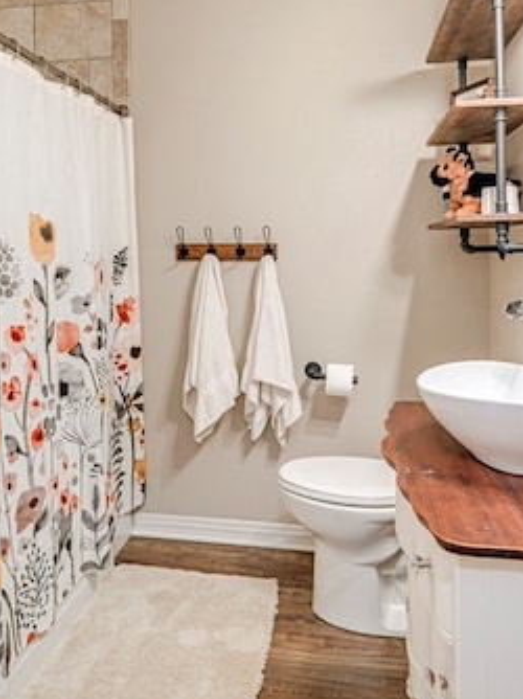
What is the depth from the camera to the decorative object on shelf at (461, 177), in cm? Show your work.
Edge pixels: (461, 145), (461, 216)
Actual span parallel to the image plane ≈ 24.2 cm
Span in the image = 216 - 145 = 71 px
Focal length ≈ 580 px
Depth = focal length × actual span / span in the image = 580 × 24.2 / 71 = 197.7 cm
